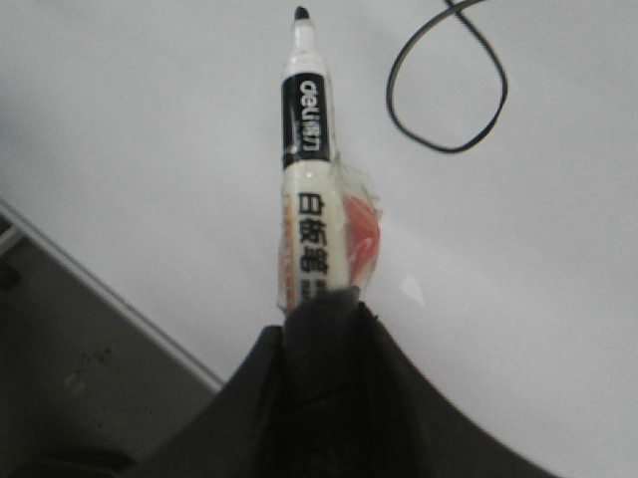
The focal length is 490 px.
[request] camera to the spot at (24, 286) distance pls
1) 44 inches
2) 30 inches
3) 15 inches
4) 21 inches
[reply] 1
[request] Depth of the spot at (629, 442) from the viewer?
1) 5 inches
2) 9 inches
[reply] 2
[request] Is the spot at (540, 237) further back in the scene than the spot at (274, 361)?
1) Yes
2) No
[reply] 1
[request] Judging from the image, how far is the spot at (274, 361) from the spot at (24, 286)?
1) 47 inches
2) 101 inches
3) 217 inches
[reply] 1
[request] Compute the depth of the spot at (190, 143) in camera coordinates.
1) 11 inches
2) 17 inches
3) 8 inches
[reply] 1
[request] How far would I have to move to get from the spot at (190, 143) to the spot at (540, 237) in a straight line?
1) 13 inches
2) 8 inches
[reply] 2
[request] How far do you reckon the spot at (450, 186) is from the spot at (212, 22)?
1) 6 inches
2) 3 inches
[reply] 1
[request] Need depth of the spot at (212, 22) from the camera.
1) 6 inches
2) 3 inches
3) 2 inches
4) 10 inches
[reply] 4
